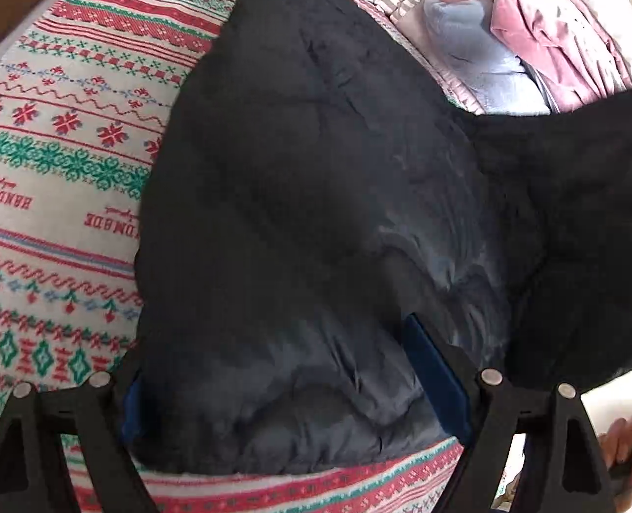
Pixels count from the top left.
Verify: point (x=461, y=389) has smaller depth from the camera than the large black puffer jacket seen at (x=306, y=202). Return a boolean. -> true
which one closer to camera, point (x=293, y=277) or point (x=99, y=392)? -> point (x=99, y=392)
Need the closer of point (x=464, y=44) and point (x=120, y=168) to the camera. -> point (x=120, y=168)
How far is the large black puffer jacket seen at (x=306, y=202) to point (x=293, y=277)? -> approx. 31 mm
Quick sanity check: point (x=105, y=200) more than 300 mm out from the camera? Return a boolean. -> false
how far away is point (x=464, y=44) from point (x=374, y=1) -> approx. 189 mm
